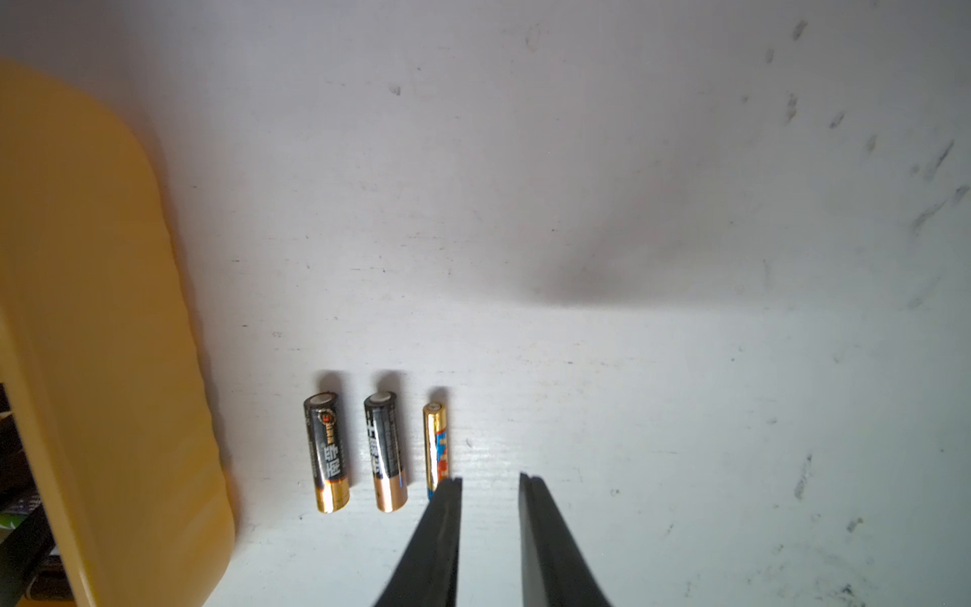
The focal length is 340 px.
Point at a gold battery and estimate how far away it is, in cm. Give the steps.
Pixel: (332, 485)
Endpoints: (319, 394), (334, 510)
Span in pixels = √((334 - 319)² + (510 - 394)²) = 117 px
Actual span ≈ 5.0 cm
Depth = focal length × actual span / span in pixels = 340 × 5.0 / 117 = 14.5 cm
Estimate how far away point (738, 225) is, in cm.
13.5
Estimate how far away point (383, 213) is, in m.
0.140
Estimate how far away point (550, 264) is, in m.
0.140
